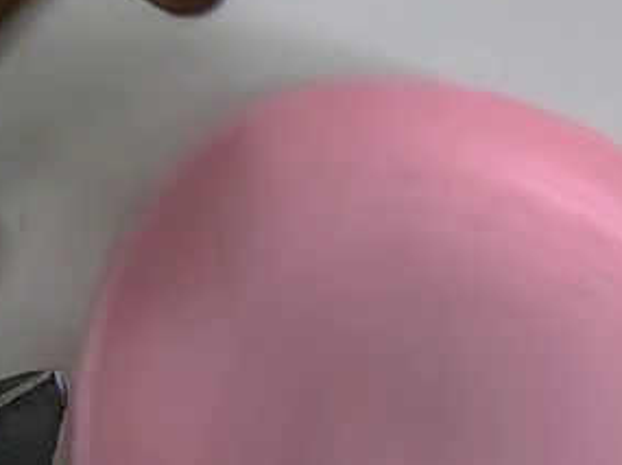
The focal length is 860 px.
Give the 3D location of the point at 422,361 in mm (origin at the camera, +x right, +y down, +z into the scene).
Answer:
(24, 28, 183)

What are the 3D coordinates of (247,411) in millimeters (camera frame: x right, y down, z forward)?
(-12, 33, 156)

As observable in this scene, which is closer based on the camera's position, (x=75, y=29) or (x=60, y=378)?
(x=60, y=378)

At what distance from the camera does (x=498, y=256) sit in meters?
0.204

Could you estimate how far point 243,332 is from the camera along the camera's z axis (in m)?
0.165

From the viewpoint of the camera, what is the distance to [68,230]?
16.9 cm

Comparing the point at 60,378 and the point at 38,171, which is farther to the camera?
the point at 38,171

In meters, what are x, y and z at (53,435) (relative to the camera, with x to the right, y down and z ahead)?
(-0.029, 0.023, 0.094)

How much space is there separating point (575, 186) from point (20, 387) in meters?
0.161

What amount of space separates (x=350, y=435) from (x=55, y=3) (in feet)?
0.391

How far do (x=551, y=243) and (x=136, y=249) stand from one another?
4.14 inches

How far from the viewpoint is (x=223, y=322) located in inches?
6.44

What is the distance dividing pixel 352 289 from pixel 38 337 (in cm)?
6.6

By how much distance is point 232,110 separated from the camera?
0.204 metres

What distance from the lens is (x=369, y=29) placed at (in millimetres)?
235

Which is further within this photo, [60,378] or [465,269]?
[465,269]

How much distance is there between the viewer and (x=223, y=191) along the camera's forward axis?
174 mm

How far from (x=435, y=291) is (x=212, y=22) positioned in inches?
3.38

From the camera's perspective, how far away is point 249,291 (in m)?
0.170

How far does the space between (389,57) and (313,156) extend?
0.185 feet

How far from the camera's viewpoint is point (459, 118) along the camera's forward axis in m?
0.204
